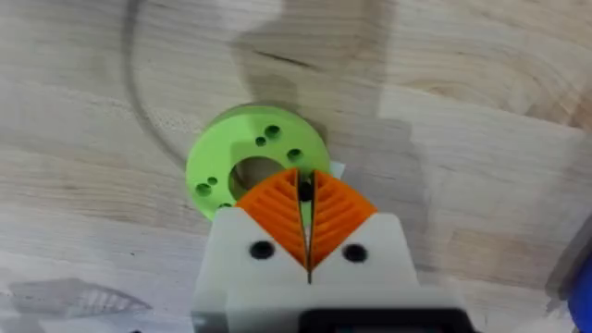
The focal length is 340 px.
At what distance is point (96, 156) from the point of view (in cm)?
21.4

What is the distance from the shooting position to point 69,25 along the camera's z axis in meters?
0.18

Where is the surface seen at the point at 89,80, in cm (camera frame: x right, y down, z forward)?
(-12.0, -4.6, 19.2)

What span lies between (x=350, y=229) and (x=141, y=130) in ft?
0.46

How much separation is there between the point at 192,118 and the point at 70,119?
0.07m

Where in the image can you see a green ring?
(217,166)

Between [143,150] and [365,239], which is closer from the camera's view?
[365,239]

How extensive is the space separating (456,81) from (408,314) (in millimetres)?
148

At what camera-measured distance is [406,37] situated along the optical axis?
18.7 centimetres

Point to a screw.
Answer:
(303, 189)

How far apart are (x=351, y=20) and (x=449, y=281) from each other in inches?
8.74

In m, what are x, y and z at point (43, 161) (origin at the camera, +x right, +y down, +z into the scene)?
(-0.162, 0.000, 0.214)

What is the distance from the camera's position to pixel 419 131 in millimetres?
215

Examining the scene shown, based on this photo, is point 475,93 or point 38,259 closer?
point 475,93

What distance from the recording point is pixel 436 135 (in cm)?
21.6

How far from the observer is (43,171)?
217 millimetres

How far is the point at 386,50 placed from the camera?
190mm

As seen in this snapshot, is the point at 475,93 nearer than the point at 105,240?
Yes

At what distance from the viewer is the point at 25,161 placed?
0.700 ft
